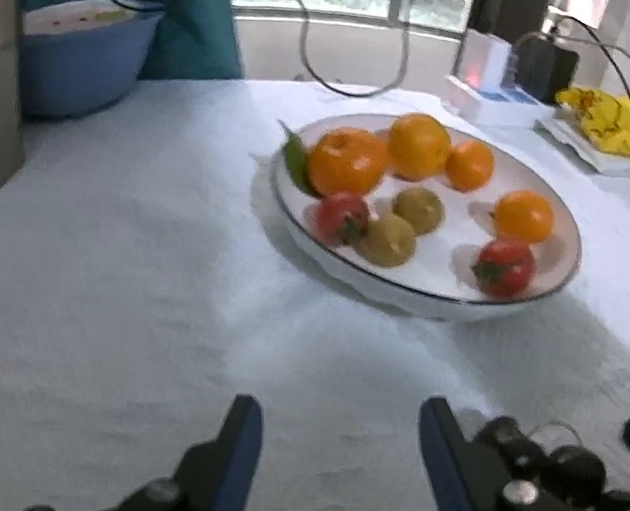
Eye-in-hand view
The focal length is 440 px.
(1) What's the spatial distance between the spot at (583, 433) and the spot at (444, 280)?
A) 19 centimetres
B) 5 centimetres
C) 36 centimetres
D) 10 centimetres
Solution: D
(2) Where along the depth axis is the spot at (229, 36), counting from the camera?
A) 37 centimetres
B) 20 centimetres
Solution: A
(3) From this vantage point, how far off is the spot at (444, 280)?
A) 44 centimetres
B) 21 centimetres
Solution: B
(4) is the spot at (405, 297) nearer to camera compared to the spot at (590, 264)
A) Yes
B) No
Solution: A
(5) Depth of the spot at (583, 433) from the viewer?
A) 16 centimetres
B) 34 centimetres
C) 7 centimetres
Solution: A
(6) How far does the spot at (240, 83) lie from the point of view of this shot?
A) 28 centimetres
B) 39 centimetres
Solution: B
